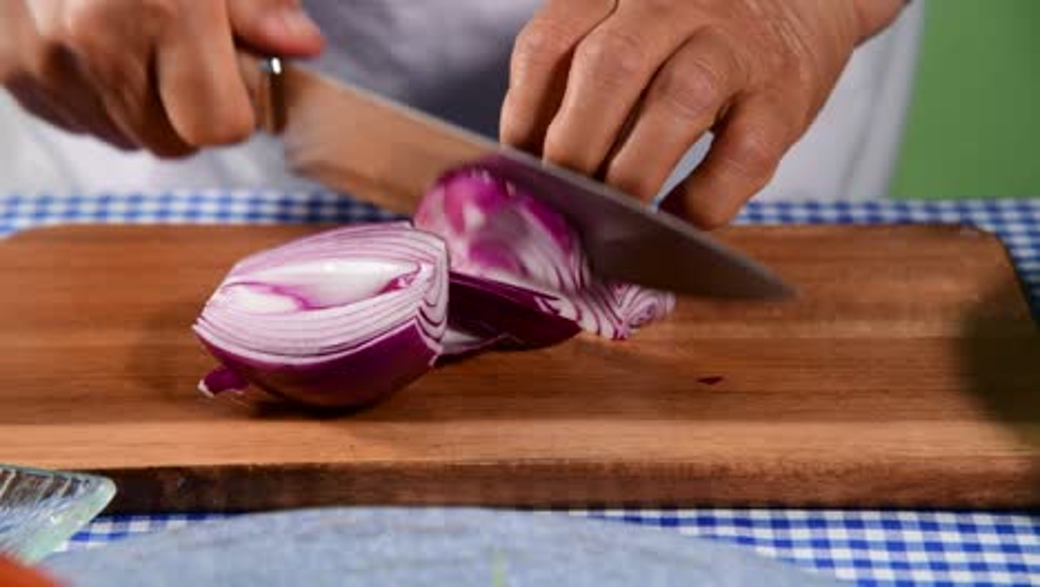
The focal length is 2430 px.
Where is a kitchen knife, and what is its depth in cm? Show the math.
Position in the image: (434, 147)
Opposite edges: (247, 85), (790, 290)
Size in pixels = √((790 − 247)² + (290 − 85)²) = 580 px
True size ≈ 18.0 cm
Depth = focal length × true size / size in pixels = 2430 × 18.0 / 580 = 75.4 cm
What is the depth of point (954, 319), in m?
0.78
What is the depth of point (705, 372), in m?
0.75
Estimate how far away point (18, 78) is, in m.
0.83
